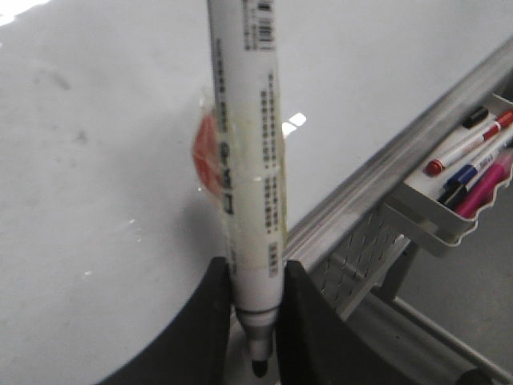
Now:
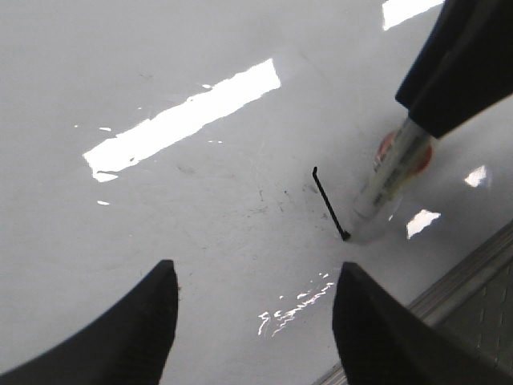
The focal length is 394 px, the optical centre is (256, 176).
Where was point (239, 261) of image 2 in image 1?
out of view
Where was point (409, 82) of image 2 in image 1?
moved
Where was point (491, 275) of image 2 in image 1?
[352, 224]
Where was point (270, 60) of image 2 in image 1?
out of view
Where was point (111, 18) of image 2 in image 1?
out of view
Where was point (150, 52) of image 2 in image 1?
out of view
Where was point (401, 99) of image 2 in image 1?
moved
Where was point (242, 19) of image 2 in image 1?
out of view
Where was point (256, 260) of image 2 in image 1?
out of view
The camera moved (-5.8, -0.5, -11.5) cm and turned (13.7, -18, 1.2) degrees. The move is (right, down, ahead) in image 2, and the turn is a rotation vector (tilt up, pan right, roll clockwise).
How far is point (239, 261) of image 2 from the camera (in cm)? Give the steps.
In image 1: out of view, so can't triangulate
Depth ≈ 23.6 cm
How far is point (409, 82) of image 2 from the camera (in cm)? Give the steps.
In image 1: it moved, so can't triangulate
Depth ≈ 20.9 cm
